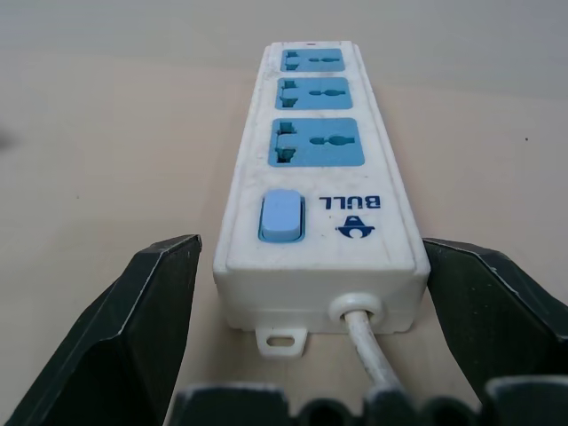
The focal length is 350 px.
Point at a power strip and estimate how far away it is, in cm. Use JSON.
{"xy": [320, 243], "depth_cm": 9.3}
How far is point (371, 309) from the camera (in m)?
0.098
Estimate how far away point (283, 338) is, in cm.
11.0
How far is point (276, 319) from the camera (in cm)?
10.5
